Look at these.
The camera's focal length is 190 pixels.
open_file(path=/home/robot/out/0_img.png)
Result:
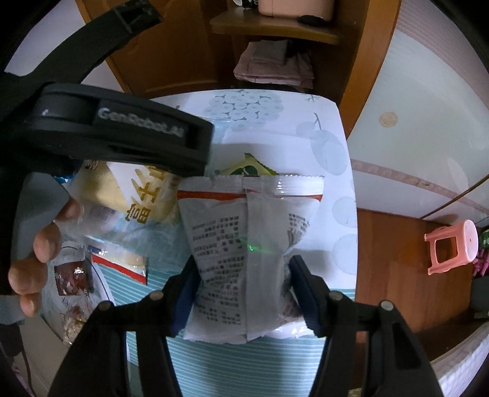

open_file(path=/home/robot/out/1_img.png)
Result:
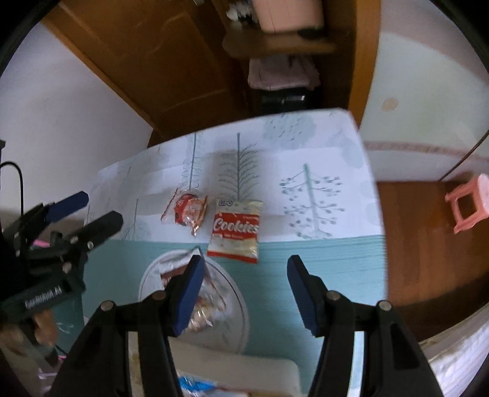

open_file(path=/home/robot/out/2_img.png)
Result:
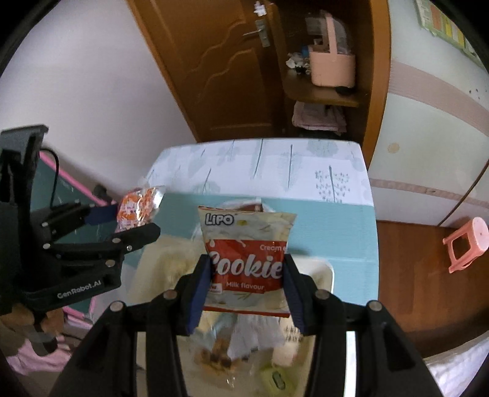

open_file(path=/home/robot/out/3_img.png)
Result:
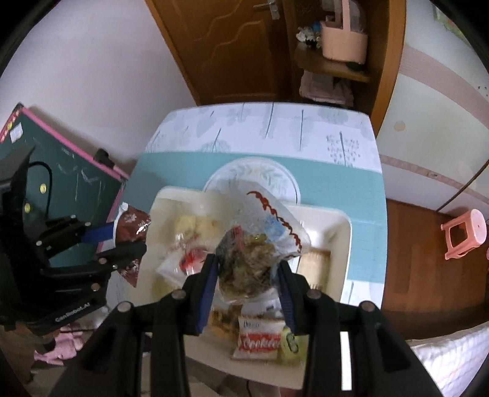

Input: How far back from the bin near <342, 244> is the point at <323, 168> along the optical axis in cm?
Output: Just about 11.9 centimetres.
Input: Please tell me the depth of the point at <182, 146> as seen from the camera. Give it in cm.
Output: About 48.0 centimetres from the camera.
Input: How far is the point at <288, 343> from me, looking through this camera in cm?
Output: I'd say 22.3 centimetres.
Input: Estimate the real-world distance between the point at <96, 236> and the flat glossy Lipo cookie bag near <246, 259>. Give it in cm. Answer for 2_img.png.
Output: It comes to 77.7 centimetres.
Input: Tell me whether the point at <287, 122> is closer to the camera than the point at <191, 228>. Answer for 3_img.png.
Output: no
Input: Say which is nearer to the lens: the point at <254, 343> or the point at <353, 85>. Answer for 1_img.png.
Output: I'd say the point at <254, 343>.
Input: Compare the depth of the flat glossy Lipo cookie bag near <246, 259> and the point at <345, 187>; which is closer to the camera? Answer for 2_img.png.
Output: The flat glossy Lipo cookie bag near <246, 259> is nearer.
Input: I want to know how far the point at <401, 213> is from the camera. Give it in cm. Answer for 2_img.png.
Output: About 81.2 centimetres.
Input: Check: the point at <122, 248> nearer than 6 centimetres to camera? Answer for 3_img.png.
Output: no
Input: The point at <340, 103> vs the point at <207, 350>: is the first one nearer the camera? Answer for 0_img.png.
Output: no
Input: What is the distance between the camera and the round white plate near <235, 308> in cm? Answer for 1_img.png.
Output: Depth: 22.4 centimetres.
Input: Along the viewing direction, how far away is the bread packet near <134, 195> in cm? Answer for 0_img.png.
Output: I'd estimate 11.4 centimetres.
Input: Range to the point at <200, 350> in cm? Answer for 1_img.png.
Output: About 21.5 centimetres from the camera.
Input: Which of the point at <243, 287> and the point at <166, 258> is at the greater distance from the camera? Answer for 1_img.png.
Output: The point at <166, 258> sits farther back.
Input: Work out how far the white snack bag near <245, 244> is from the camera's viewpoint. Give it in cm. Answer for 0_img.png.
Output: Maybe 9.7 centimetres.
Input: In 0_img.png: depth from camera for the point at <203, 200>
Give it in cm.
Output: 10.7 centimetres from the camera.
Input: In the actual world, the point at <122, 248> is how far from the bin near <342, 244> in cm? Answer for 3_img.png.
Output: I'd say 26.8 centimetres.
